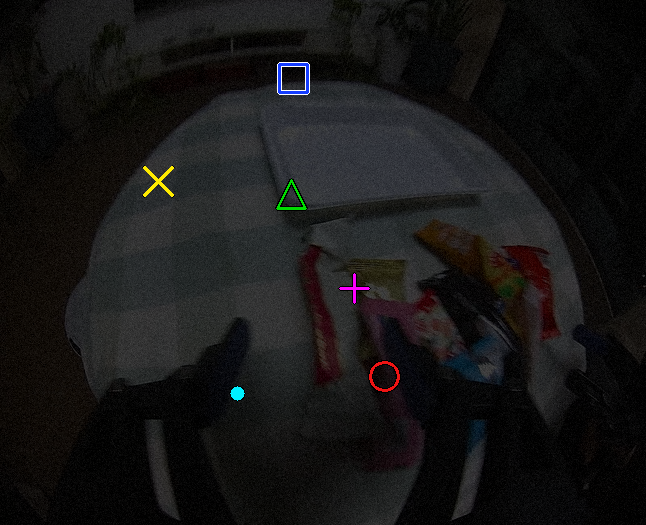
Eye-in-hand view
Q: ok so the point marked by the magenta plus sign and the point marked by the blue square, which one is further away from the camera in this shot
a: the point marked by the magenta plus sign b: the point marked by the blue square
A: b
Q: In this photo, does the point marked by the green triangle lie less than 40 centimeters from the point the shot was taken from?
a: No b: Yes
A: b
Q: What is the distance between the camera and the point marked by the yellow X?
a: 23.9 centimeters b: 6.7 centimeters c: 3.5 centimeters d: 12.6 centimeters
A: a
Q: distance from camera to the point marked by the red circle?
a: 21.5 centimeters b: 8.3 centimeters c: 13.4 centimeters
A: c
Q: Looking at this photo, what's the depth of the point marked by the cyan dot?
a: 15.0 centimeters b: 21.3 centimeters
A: a
